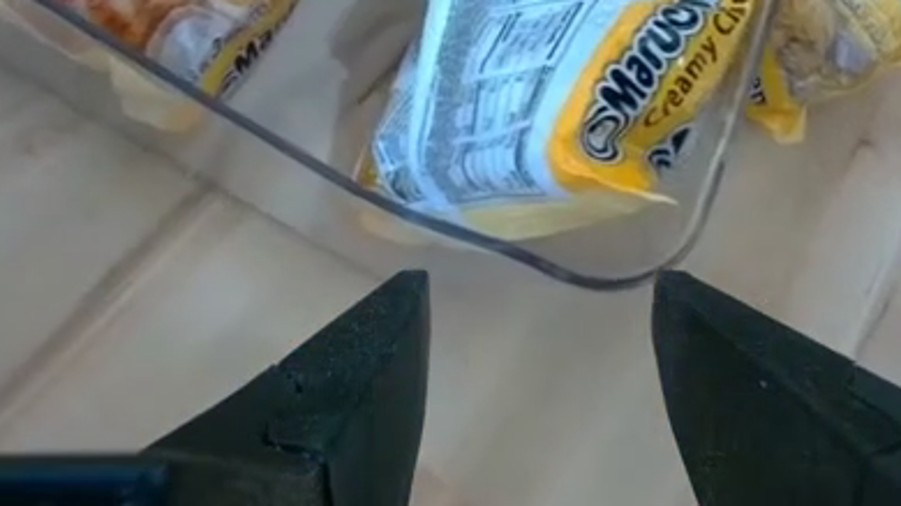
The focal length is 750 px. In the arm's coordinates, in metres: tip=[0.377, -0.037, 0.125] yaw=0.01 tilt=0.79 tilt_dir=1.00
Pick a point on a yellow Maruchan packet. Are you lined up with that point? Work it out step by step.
Yellow Maruchan packet: at (594, 3)
Spot straight below the gripper: (299, 347)
Gap right in the picture: about 0.036 m
Gap up in the picture: about 0.073 m
Picture right, in the arm's axes = (cos(yaw), sin(yaw)) = (cos(0.01), sin(0.01)) = (1.000, 0.010)
Picture up, in the arm's axes = (-sin(yaw), cos(yaw)) = (-0.010, 1.000)
Move = gap right * picture right + gap up * picture up = 0.036 * (1.000, 0.010) + 0.073 * (-0.010, 1.000) = (0.035, 0.073) m
Goal = tip + move = (0.377, -0.037) + (0.035, 0.073) = (0.412, 0.036) m
Length of the move = sqrt(0.035^2 + 0.073^2) = 0.081 m
Lined up (within 0.02 m)? 0.081 >= 0.02, so no
